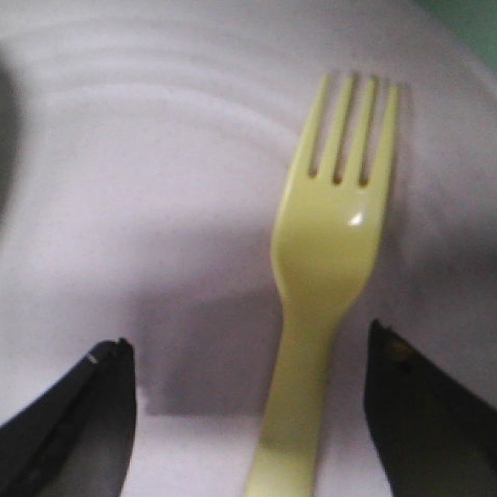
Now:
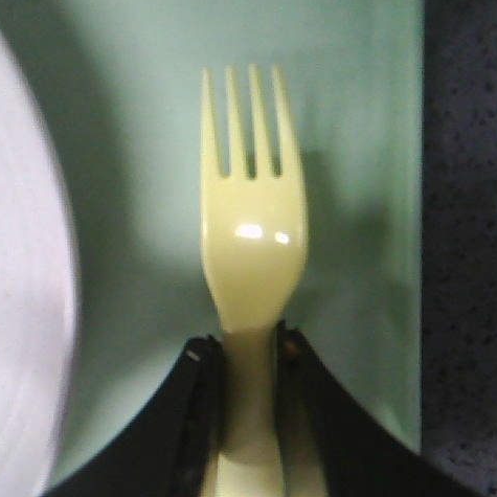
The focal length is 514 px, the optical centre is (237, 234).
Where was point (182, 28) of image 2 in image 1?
out of view
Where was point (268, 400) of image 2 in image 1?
moved
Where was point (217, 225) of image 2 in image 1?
moved
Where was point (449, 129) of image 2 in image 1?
out of view
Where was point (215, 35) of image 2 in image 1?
out of view
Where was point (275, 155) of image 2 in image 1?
moved
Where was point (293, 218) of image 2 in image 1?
moved
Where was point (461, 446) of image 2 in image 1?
out of view
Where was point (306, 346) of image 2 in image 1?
on the gripper
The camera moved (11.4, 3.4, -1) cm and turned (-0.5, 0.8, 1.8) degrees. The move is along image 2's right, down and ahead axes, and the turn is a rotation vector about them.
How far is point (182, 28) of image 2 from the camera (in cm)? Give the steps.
Match in image 1: out of view, so can't triangulate
Depth by eye ≈ 13.3 cm
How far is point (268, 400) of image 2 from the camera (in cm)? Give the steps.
Match in image 1: it moved, so can't triangulate
Depth by eye ≈ 11.0 cm
